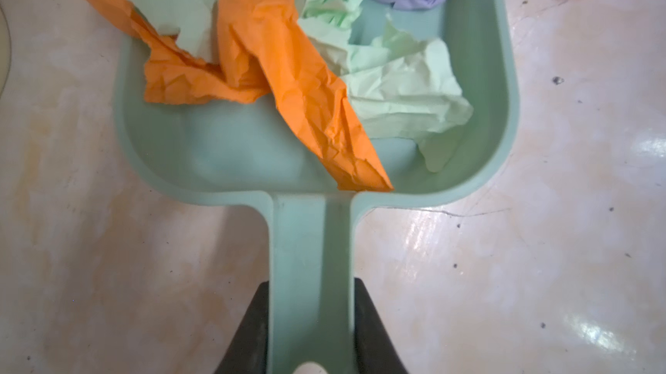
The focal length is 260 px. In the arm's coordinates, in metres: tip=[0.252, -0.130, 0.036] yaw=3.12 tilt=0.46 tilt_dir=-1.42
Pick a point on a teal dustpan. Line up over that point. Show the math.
Teal dustpan: at (213, 153)
Going straight down, the gripper lands at: (303, 300)
Error right in the picture ≈ -0.042 m
Error up in the picture ≈ 0.049 m
Picture right, in the arm's axes = (cos(yaw), sin(yaw)) = (cos(3.12), sin(3.12)) = (-1.000, 0.022)
Picture up, in the arm's axes = (-sin(yaw), cos(yaw)) = (-0.022, -1.000)
Move = error right * picture right + error up * picture up = -0.042 * (-1.000, 0.022) + 0.049 * (-0.022, -1.000) = (0.041, -0.050) m
Target = tip + move = (0.252, -0.130) + (0.041, -0.050) = (0.293, -0.180) m
Length of the move = sqrt(0.041^2 + (-0.050)^2) = 0.065 m
Already lined up (within 0.02 m)? 0.065 >= 0.02, so no
